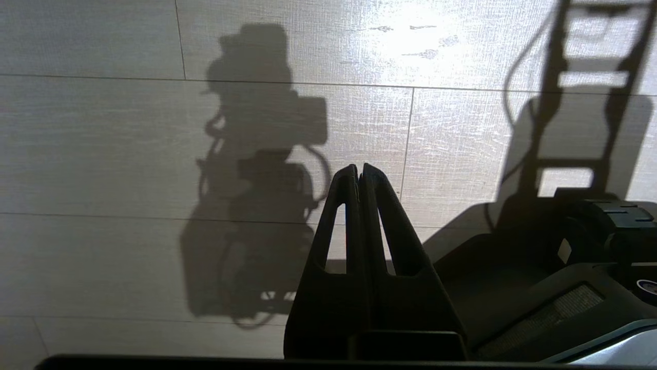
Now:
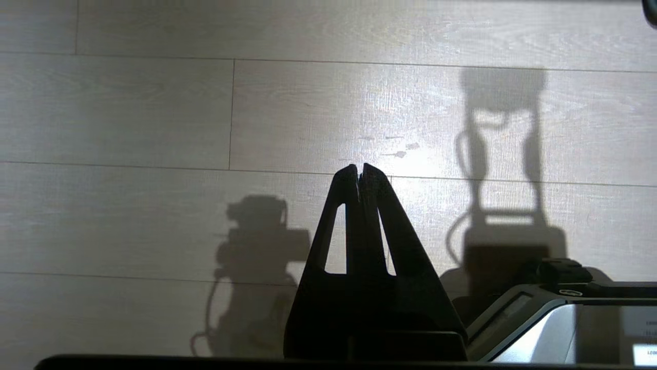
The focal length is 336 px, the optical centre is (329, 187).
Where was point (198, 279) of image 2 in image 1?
[172, 217]
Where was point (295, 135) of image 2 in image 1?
[275, 25]
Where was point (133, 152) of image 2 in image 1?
[42, 54]
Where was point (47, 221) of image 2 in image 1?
out of view
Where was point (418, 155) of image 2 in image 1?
[455, 55]
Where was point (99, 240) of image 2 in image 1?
[39, 173]
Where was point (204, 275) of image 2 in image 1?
[182, 213]
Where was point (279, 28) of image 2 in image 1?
out of view
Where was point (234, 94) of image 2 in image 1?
out of view
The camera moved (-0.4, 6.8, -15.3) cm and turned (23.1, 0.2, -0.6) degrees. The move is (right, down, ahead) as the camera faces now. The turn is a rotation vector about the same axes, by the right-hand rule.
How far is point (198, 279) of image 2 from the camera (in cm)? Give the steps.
In image 1: (172, 217)
Lens distortion: small
Without the rotation = (172, 217) rotated by (-23.1, -0.2, 0.6) degrees = (149, 365)
Parallax in y = 365 - 279 = 86 px
Pixels from centre = 365 - 187 = 178 px
Depth = (focal length * move down - pixels from centre * move ahead) / parallax = (336 * 6.8 - 178 * (-15.3)) / 86 = (2284.8 - (-2723.4)) / 86 = 5008.2 / 86 = 58.2 cm
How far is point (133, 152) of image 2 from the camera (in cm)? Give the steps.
In image 1: (42, 54)
Lens distortion: small
Without the rotation = (42, 54) rotated by (-23.1, -0.2, 0.6) degrees = (61, 193)
Parallax in x = 61 - 133 = -72 px
Pixels from centre = 61 - 329 = -268 px
Depth = (focal length * move right - pixels from centre * move ahead) / parallax = (336 * (-0.4) - (-268) * (-15.3)) / (-72) = (-134.4 - 4100.4) / (-72) = -4234.8 / (-72) = 58.8 cm
